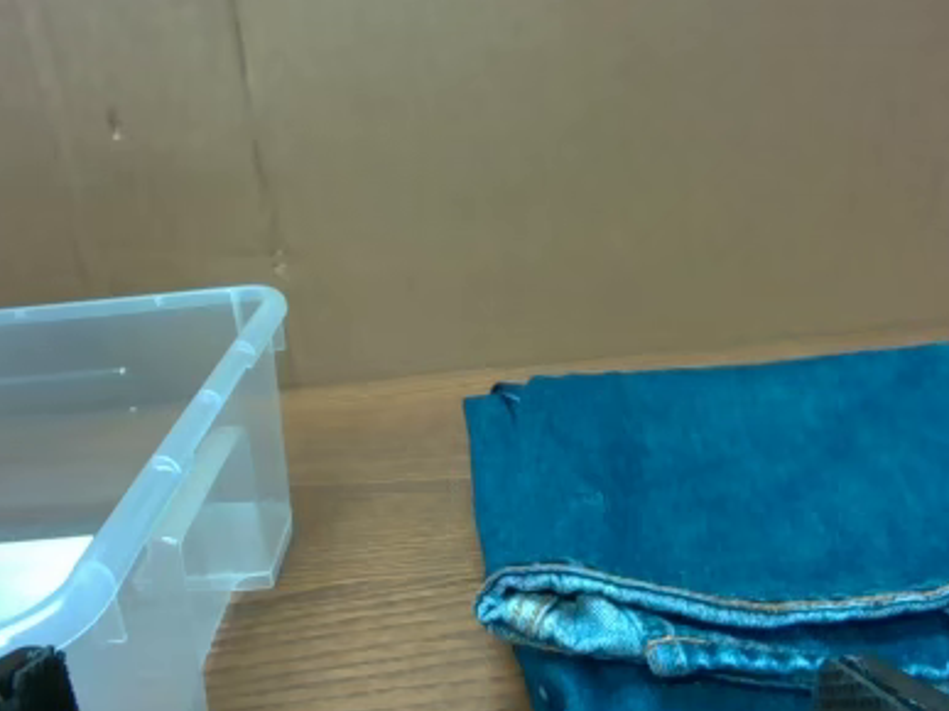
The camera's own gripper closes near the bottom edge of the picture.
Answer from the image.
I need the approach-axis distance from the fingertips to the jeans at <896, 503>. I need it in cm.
About 21.6 cm
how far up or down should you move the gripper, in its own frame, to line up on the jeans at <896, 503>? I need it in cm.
10.7 cm down
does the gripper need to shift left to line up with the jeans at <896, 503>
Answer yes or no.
No
